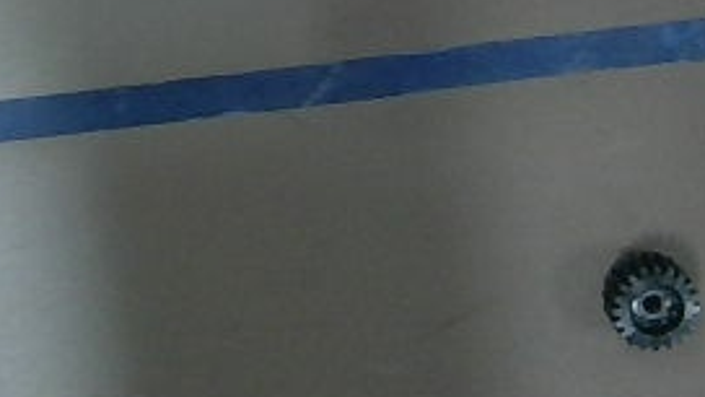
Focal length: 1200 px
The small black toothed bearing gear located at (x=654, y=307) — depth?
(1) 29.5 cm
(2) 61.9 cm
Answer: 1
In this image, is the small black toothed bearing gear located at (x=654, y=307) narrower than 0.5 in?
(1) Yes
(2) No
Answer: 2
